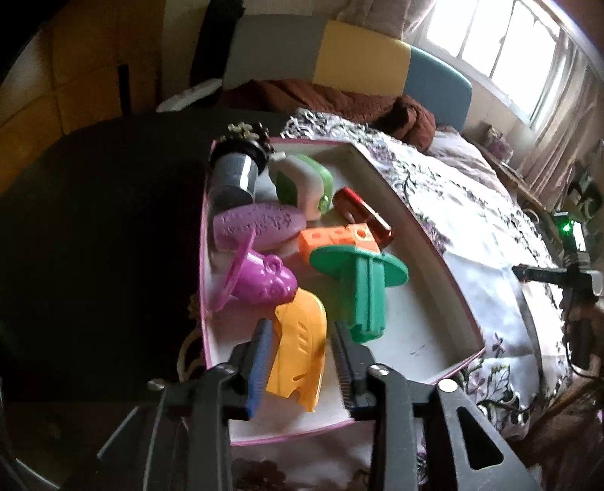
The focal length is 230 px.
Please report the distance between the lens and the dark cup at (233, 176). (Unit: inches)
6.9 in
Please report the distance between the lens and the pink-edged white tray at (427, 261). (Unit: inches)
7.4 in
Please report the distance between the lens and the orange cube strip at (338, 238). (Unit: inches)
6.9 in
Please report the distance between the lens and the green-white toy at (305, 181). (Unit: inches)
6.8 in
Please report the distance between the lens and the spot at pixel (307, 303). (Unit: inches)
5.2 in
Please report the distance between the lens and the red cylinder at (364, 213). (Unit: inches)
7.8 in
